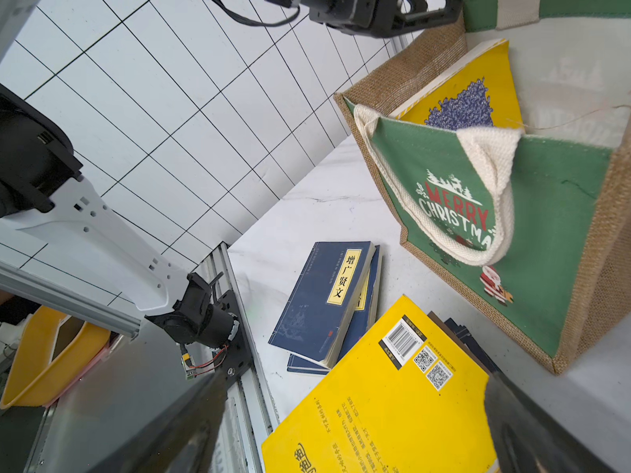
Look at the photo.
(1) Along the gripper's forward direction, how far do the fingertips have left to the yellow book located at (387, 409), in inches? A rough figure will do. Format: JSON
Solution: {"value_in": 3}
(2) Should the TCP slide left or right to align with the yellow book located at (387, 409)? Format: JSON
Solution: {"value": "right"}
